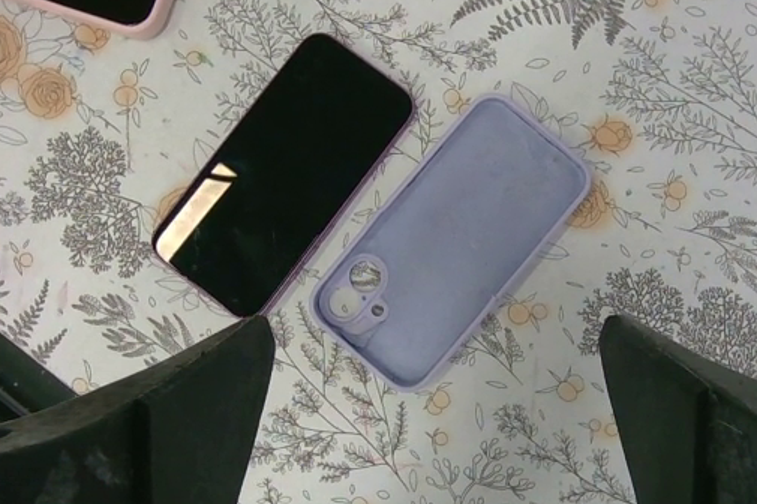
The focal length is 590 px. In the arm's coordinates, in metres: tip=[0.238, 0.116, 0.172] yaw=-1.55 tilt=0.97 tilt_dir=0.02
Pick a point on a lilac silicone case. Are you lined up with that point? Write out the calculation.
Lilac silicone case: at (481, 206)
Spot straight below the gripper: (436, 326)
Error right in the picture ≈ 0.024 m
Error up in the picture ≈ 0.062 m
Picture right, in the arm's axes = (cos(yaw), sin(yaw)) = (cos(-1.55), sin(-1.55)) = (0.021, -1.000)
Picture up, in the arm's axes = (-sin(yaw), cos(yaw)) = (1.000, 0.021)
Move = error right × picture right + error up × picture up = 0.024 × (0.021, -1.000) + 0.062 × (1.000, 0.021) = (0.063, -0.023) m
New position = tip + move = (0.238, 0.116) + (0.063, -0.023) = (0.301, 0.093) m
Length of the move = √(0.063² + (-0.023)²) = 0.067 m
Lined up (within 0.02 m)? 0.067 ≥ 0.02, so no
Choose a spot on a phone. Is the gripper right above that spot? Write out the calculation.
Phone: at (294, 161)
Spot straight below the gripper: (436, 326)
Error right in the picture ≈ -0.073 m
Error up in the picture ≈ 0.085 m
Picture right, in the arm's axes = (cos(yaw), sin(yaw)) = (cos(-1.55), sin(-1.55)) = (0.021, -1.000)
Picture up, in the arm's axes = (-sin(yaw), cos(yaw)) = (1.000, 0.021)
Move = error right × picture right + error up × picture up = -0.073 × (0.021, -1.000) + 0.085 × (1.000, 0.021) = (0.083, 0.075) m
New position = tip + move = (0.238, 0.116) + (0.083, 0.075) = (0.321, 0.191) m
Length of the move = √(0.083² + 0.075²) = 0.112 m
Lined up (within 0.02 m)? 0.112 ≥ 0.02, so no
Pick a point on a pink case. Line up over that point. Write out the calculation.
Pink case: at (152, 26)
Spot straight below the gripper: (436, 326)
Error right in the picture ≈ -0.151 m
Error up in the picture ≈ 0.159 m
Picture right, in the arm's axes = (cos(yaw), sin(yaw)) = (cos(-1.55), sin(-1.55)) = (0.021, -1.000)
Picture up, in the arm's axes = (-sin(yaw), cos(yaw)) = (1.000, 0.021)
Move = error right × picture right + error up × picture up = -0.151 × (0.021, -1.000) + 0.159 × (1.000, 0.021) = (0.156, 0.154) m
New position = tip + move = (0.238, 0.116) + (0.156, 0.154) = (0.394, 0.270) m
Length of the move = √(0.156² + 0.154²) = 0.219 m
Already lined up (within 0.02 m)? 0.219 ≥ 0.02, so no
